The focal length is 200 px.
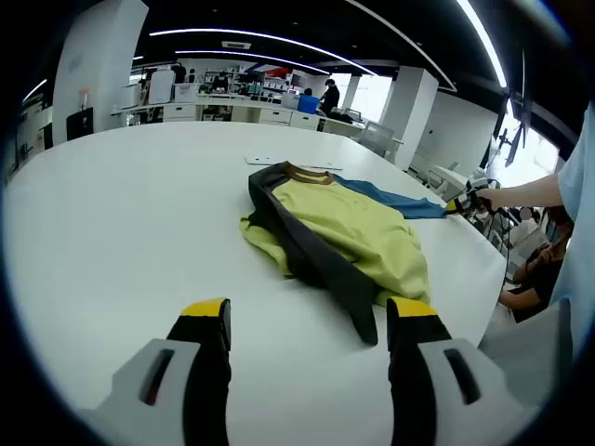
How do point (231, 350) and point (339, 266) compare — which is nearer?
point (231, 350)

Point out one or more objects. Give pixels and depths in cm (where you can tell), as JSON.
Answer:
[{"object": "white table", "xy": [121, 214]}, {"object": "garment", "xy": [335, 233], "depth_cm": 25.8}, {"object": "thin pale strip", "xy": [265, 161], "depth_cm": 49.8}]

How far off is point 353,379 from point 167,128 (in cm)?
96.0

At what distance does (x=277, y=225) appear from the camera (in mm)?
251

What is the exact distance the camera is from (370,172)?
0.665 metres

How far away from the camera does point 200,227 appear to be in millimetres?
252

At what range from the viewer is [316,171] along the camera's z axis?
1.733 ft

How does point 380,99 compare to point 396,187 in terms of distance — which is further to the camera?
point 380,99

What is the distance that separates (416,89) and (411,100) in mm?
309

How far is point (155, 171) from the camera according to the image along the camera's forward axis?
0.337 m

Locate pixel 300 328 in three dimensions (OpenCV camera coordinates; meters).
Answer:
(-0.006, 0.111, 0.175)

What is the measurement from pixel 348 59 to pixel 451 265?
6.301 meters

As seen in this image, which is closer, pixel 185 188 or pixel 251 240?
pixel 251 240

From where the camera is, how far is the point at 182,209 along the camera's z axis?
0.269 m

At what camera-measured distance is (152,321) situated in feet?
0.413

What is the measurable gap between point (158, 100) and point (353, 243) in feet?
8.123

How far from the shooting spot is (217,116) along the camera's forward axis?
3947 millimetres

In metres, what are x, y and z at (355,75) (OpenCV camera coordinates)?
(1.692, -4.917, 5.329)
